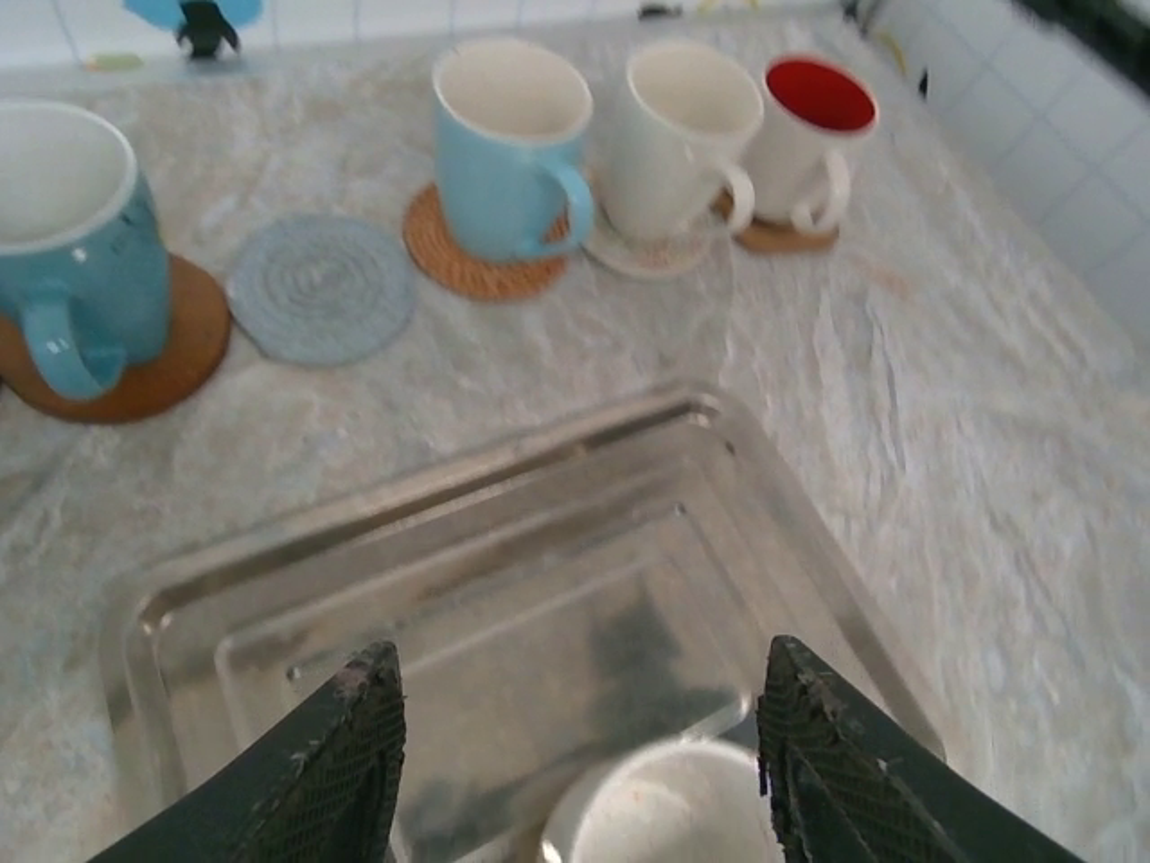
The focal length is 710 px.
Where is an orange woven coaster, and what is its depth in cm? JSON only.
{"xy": [764, 238], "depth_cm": 50.0}
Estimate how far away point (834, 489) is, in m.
0.419
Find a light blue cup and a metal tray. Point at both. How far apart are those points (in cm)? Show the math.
Light blue cup: pixel (85, 292), depth: about 28.4 cm
Metal tray: pixel (584, 583), depth: about 36.0 cm
Gap across the image: about 24.4 cm
Depth gap = 36.0 - 28.4 = 7.6 cm
Total distance = sqrt(gap across the image^2 + depth gap^2) = sqrt(24.4^2 + 7.6^2) = 25.6 cm
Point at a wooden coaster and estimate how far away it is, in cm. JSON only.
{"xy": [157, 385], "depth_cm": 35.4}
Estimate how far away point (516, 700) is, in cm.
32.6
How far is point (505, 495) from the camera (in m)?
0.374
